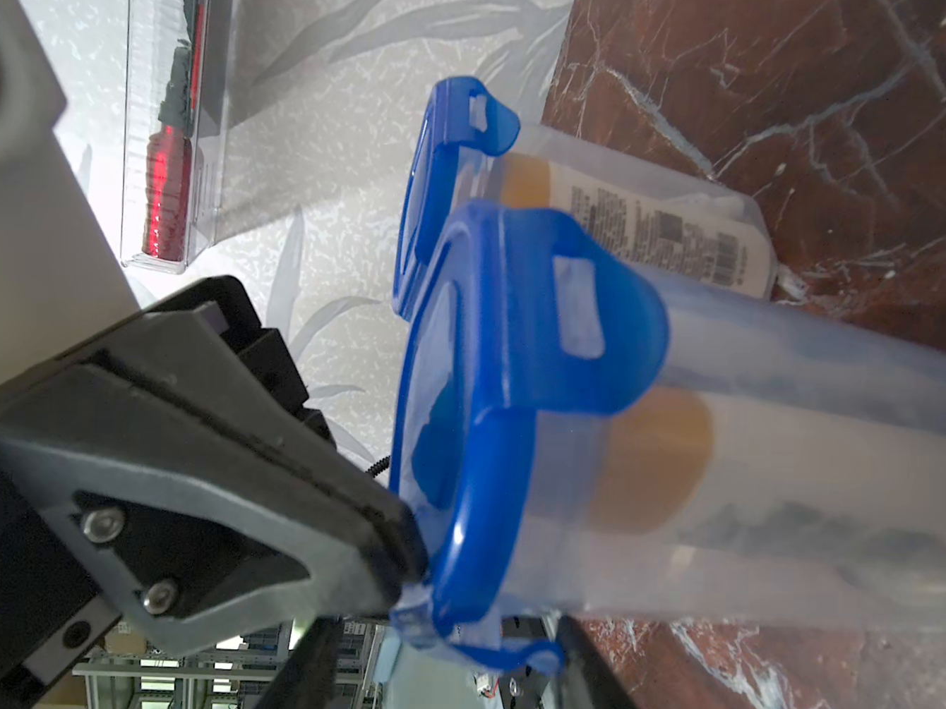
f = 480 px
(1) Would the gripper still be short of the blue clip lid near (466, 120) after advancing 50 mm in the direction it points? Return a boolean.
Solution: true
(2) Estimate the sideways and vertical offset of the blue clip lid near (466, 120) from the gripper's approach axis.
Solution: right by 8 mm, then up by 84 mm
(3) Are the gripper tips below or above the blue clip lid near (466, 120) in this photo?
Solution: below
